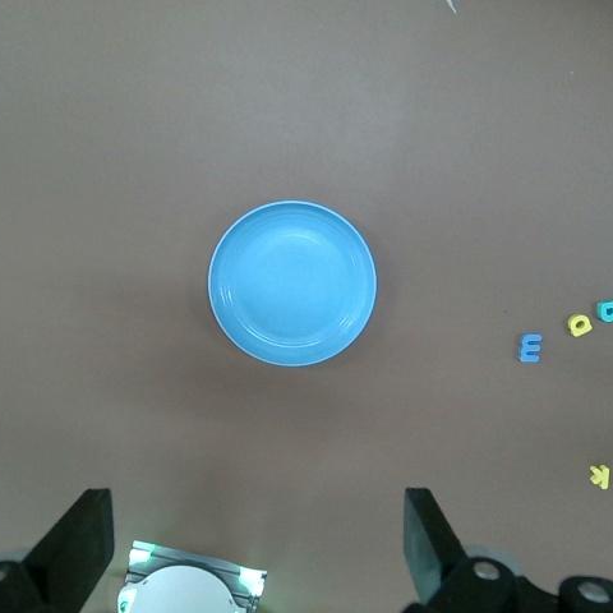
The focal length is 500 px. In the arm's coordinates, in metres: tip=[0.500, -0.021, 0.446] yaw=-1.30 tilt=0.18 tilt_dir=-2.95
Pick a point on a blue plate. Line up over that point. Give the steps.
Blue plate: pixel (291, 275)
Where the gripper would land: (286, 266)
Gap right in the picture ≈ 0.005 m
Gap up in the picture ≈ -0.011 m
Picture right, in the arm's axes = (cos(yaw), sin(yaw)) = (cos(-1.30), sin(-1.30)) = (0.267, -0.964)
Picture up, in the arm's axes = (-sin(yaw), cos(yaw)) = (0.964, 0.267)
Move = gap right × picture right + gap up × picture up = 0.005 × (0.267, -0.964) + (-0.011) × (0.964, 0.267) = (-0.009, -0.008) m
Goal = tip + move = (0.500, -0.021) + (-0.009, -0.008) = (0.491, -0.029) m
Distance to move = √((-0.009)² + (-0.008)²) = 0.012 m
Lined up already (within 0.02 m)? 0.012 < 0.02, so yes
